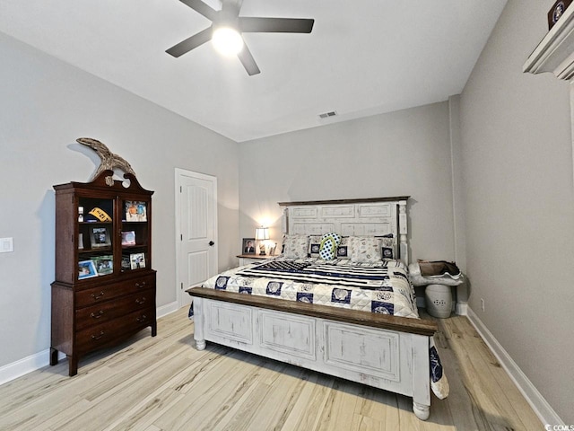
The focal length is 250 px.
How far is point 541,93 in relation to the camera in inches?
60.2

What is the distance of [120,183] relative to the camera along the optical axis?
264 centimetres

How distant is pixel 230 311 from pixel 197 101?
8.87 feet

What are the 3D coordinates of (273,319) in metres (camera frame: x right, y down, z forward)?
(-0.12, 0.90, 2.18)

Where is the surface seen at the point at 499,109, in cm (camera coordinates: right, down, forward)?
(178, -89, 211)

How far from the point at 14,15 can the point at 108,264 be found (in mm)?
2166

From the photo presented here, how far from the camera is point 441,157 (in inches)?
138

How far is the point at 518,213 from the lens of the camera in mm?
1846

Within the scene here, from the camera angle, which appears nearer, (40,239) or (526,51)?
(526,51)

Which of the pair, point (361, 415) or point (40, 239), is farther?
point (40, 239)

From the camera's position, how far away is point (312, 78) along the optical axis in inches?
113

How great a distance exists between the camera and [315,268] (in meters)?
2.94

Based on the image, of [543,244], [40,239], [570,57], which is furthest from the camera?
[40,239]

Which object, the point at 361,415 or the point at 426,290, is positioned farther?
the point at 426,290

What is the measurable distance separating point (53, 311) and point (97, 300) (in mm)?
410

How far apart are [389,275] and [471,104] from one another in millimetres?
2137

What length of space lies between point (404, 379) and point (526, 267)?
45.7 inches

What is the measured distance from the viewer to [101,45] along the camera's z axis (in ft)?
7.52

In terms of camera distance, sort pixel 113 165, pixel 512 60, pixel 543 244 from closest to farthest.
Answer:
pixel 543 244
pixel 512 60
pixel 113 165

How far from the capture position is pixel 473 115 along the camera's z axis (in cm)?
276

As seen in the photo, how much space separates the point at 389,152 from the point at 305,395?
334 centimetres

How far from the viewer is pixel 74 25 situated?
207 cm

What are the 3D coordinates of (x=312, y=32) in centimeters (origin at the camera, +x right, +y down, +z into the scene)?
(22, -158, 216)
